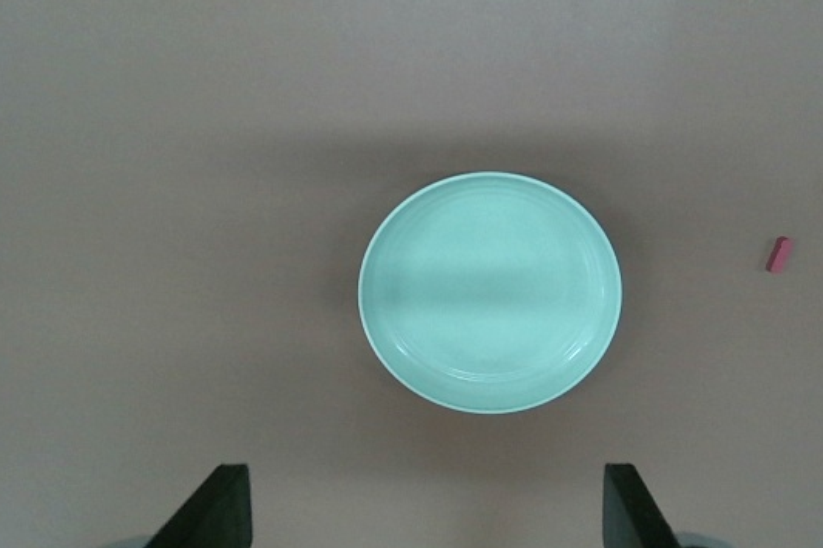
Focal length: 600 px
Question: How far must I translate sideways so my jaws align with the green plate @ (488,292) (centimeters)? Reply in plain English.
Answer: From here, 2.7 centimetres right.

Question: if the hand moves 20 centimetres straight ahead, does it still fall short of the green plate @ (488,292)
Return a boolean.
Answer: true

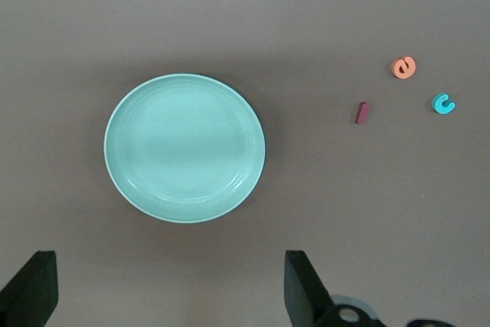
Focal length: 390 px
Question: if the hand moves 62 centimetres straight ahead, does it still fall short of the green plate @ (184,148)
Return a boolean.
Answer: false

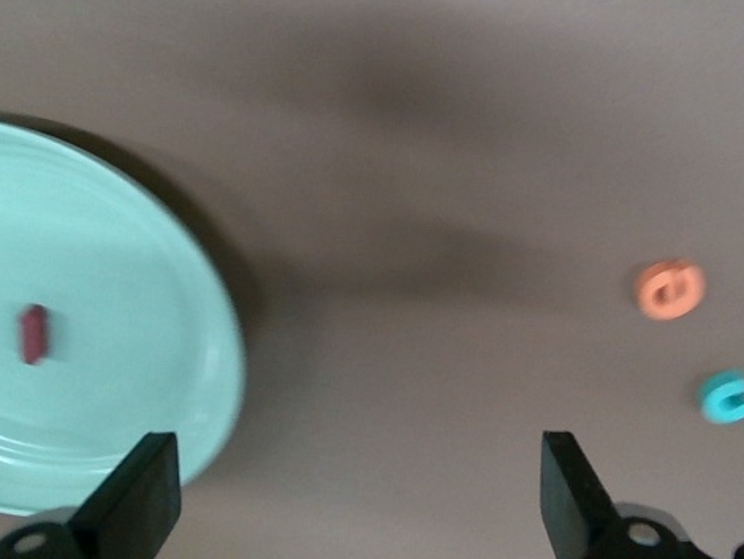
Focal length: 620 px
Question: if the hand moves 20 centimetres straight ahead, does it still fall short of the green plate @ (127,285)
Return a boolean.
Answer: false

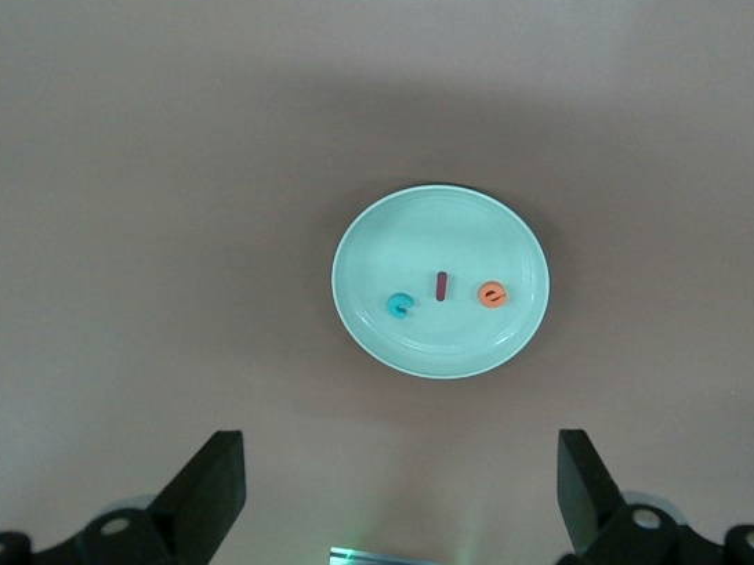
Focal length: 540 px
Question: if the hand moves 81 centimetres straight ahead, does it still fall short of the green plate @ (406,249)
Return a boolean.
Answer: false

